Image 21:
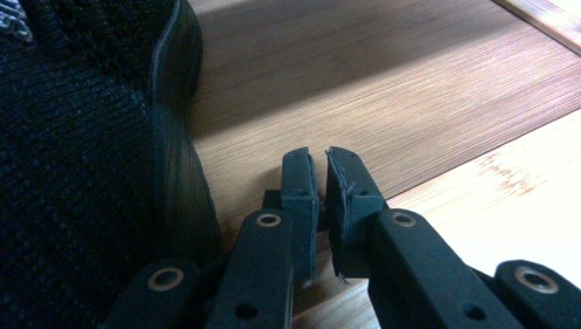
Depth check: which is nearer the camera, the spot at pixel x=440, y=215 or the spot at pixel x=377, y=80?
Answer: The spot at pixel x=440, y=215.
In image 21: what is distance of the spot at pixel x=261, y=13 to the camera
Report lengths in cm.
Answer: 17.9 cm.
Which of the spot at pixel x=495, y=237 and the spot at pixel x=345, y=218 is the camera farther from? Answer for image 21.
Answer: The spot at pixel x=495, y=237.
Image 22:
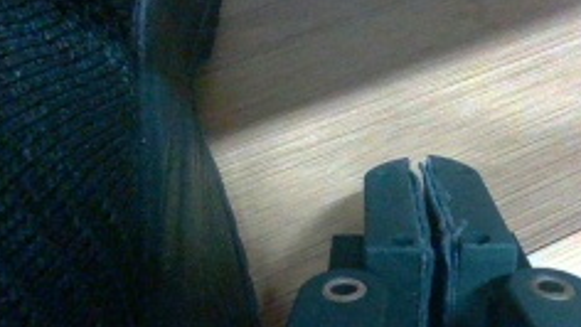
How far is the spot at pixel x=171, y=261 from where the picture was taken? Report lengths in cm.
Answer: 9.2 cm.
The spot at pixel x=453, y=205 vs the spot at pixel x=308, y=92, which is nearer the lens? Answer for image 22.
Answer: The spot at pixel x=453, y=205.
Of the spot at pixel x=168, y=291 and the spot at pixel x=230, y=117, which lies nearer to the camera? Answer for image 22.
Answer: The spot at pixel x=168, y=291.
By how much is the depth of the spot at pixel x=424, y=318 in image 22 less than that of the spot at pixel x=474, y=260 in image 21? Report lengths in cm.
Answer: 3.0 cm.
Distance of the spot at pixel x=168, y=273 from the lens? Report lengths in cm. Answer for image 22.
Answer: 9.0 cm.
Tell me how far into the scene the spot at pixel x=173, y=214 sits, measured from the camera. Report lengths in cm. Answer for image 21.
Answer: 8.0 cm.
